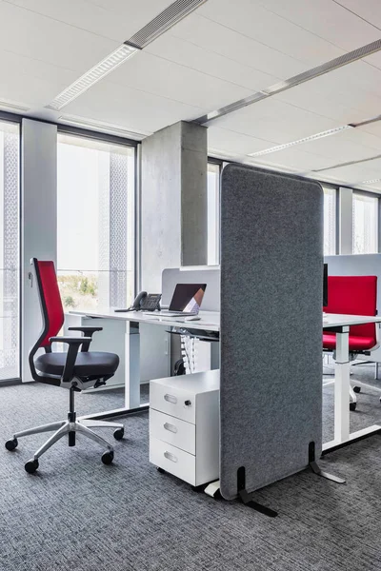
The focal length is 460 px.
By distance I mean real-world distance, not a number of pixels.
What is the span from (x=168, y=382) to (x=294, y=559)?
0.83 meters

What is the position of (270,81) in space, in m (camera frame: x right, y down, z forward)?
(0.57, -1.46, 3.29)

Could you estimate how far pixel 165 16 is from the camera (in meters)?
2.49

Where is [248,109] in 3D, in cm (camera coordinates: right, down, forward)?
(48, -146, 383)

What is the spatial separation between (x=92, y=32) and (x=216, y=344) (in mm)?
2142

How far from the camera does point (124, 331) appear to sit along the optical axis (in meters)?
3.80

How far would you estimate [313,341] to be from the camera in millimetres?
1996

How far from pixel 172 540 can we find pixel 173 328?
1.17 metres

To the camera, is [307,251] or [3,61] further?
[3,61]

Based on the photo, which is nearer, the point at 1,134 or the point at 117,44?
the point at 117,44

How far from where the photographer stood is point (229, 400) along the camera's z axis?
1675 mm

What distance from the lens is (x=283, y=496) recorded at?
5.84 feet

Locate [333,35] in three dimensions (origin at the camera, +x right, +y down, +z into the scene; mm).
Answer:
(832, -1451, 2676)

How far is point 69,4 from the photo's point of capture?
93.3 inches

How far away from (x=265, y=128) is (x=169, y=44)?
5.74ft

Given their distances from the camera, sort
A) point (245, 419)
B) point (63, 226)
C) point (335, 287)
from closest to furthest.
point (245, 419), point (335, 287), point (63, 226)

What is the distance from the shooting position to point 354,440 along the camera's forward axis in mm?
2375

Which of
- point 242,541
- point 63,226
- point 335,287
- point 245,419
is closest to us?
point 242,541

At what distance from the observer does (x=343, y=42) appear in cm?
275

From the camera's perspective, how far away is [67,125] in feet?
13.6

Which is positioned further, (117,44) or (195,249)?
(195,249)

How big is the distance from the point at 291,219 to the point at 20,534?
1512 millimetres

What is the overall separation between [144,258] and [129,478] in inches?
113
